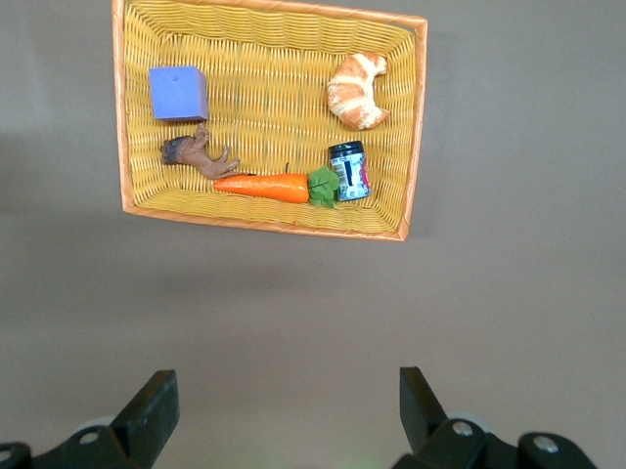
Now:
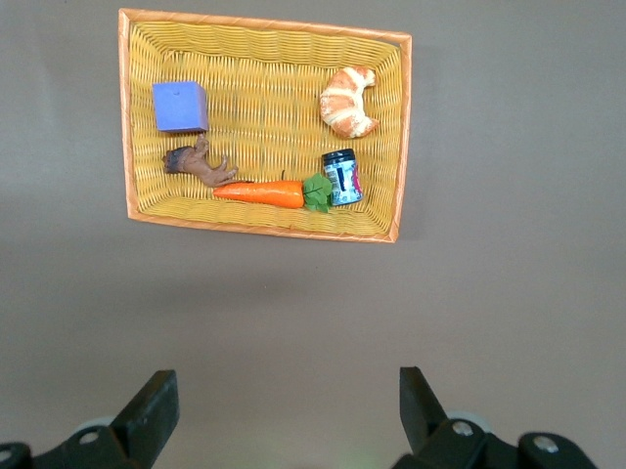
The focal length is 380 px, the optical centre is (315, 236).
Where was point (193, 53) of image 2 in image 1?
[192, 36]
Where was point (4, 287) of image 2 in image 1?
out of view
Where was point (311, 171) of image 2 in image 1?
[317, 164]
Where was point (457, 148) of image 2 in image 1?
[471, 141]
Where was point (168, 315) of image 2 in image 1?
[166, 312]
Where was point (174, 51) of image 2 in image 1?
[172, 33]
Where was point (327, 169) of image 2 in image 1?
[334, 162]
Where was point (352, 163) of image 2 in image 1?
[361, 156]
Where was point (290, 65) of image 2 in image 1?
[295, 51]
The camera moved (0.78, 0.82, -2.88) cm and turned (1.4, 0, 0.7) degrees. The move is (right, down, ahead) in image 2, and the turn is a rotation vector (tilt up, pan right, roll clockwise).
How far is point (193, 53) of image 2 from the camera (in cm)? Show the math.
Match in image 1: (192, 36)
Lens distortion: small
Without the rotation = (192, 36) rotated by (-1.4, 0, -0.7) degrees = (191, 49)
Parallax in y = 49 − 53 = -4 px, too small to triangulate
Depth ≈ 55.7 cm
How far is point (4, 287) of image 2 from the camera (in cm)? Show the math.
Match in image 1: out of view, so can't triangulate
Depth ≈ 62.7 cm
